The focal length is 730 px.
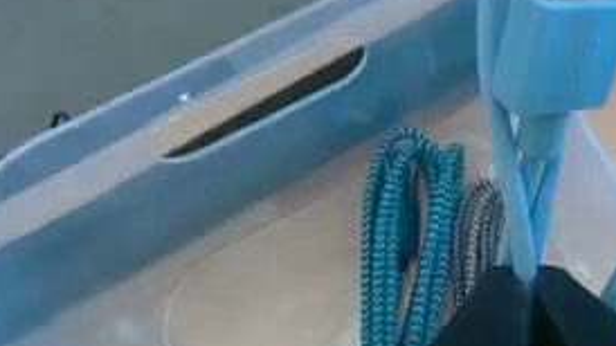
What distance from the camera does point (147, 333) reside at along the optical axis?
23.0cm

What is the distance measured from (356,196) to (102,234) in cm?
7.3

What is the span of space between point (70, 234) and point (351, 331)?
0.264 feet

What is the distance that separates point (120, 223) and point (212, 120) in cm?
4.0

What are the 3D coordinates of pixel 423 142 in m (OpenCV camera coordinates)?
(0.035, -0.009, 0.218)

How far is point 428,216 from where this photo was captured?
212 mm

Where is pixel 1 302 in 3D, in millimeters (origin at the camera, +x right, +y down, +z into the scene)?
(-70, 30, 188)

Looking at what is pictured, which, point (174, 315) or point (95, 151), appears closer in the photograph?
point (95, 151)

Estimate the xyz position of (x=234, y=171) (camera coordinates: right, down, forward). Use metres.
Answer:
(-0.019, 0.000, 0.208)

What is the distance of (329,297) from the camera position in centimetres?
22.3

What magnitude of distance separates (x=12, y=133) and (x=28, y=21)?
203 mm

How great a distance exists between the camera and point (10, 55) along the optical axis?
1294 mm

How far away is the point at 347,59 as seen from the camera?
7.27 inches

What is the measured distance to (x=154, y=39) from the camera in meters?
1.251

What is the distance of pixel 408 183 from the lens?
217 millimetres

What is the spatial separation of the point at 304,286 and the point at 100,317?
0.059 m

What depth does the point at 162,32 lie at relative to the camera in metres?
1.253

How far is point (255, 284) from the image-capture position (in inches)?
9.01

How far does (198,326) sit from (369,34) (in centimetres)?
10.6
